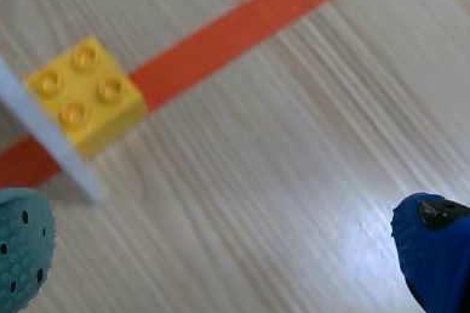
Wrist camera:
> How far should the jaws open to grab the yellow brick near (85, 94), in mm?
31 mm.
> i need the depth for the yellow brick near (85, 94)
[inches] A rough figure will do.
7 in.
